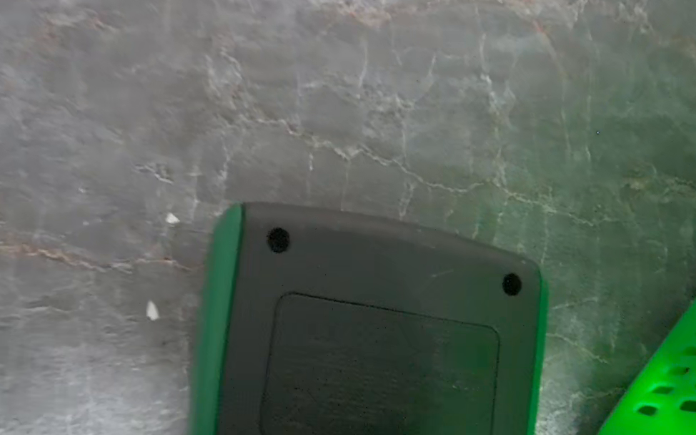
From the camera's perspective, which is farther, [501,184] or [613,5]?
[613,5]

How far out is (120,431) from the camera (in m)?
0.116

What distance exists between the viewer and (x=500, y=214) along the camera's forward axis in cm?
16.2

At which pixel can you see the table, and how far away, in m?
(18, 103), 0.114 m

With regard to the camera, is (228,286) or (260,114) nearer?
(228,286)

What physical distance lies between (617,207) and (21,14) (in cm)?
18.9

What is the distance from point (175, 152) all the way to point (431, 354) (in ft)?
0.270

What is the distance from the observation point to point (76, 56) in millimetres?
120

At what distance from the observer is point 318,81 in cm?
14.4

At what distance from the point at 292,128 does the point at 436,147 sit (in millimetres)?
45

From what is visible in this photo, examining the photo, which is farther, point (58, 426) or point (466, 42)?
point (466, 42)

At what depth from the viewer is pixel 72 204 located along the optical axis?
0.117 metres

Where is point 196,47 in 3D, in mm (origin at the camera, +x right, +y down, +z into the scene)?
(-43, -44, 132)

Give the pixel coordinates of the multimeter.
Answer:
(369,400)

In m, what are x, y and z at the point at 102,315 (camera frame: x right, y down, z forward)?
(-0.066, 0.024, 0.117)

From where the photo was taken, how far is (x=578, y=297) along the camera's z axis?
17.0 cm

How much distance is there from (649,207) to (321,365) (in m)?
0.133

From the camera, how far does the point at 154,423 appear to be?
119 mm

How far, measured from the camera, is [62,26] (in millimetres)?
120
